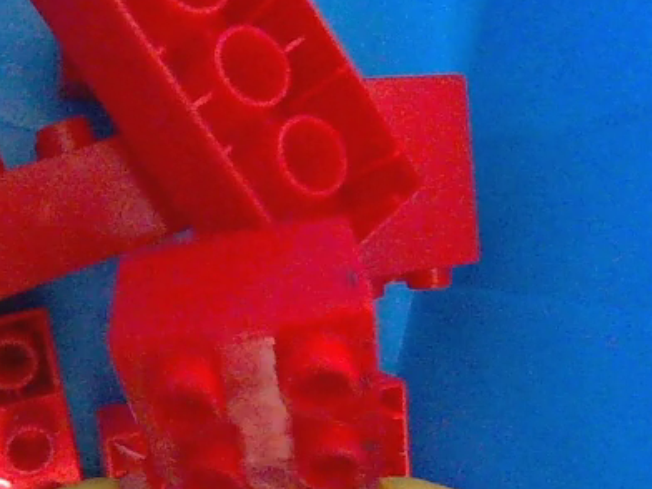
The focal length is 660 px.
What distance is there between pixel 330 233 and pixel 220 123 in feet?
0.089

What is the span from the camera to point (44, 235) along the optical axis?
10.1 centimetres

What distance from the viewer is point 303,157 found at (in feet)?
0.348

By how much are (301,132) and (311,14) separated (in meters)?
0.019

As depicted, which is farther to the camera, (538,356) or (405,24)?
(405,24)

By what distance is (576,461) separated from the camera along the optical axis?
121mm

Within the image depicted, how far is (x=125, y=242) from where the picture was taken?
10.7cm

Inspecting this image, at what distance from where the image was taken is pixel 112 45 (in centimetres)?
9.6

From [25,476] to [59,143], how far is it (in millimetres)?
60

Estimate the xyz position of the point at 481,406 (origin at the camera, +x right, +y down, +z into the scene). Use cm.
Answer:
(3.3, 3.5, 14.5)

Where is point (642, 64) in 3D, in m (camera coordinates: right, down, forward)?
(0.060, -0.034, 0.134)

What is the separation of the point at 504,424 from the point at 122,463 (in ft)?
0.254

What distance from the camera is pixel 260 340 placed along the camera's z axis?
0.075 metres

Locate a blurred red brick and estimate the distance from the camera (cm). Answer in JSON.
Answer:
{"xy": [253, 381], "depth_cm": 7.7}

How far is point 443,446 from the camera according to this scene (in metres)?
0.152

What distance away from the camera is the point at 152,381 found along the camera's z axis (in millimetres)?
74

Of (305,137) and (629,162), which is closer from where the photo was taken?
(305,137)

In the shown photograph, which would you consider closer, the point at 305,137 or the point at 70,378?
the point at 305,137
